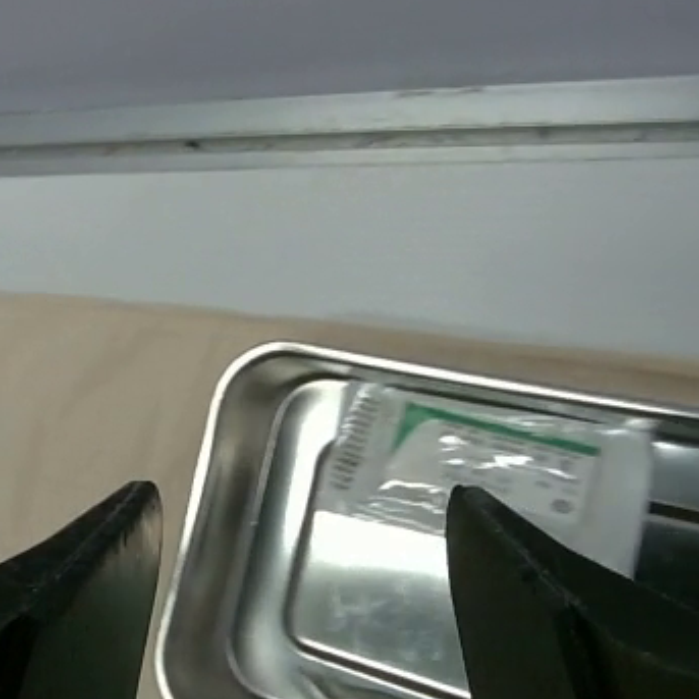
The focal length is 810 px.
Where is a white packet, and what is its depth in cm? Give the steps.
Pixel: (577, 473)
Opposite edges: (338, 436), (646, 499)
Size in pixels = sqrt((646 - 338)^2 + (499 - 436)^2) = 314 px
Physical size: about 12.2 cm
Depth = focal length * physical size / size in pixels = 810 * 12.2 / 314 = 31.5 cm
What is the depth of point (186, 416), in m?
0.38
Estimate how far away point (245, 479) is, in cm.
35.3
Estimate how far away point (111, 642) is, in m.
0.12
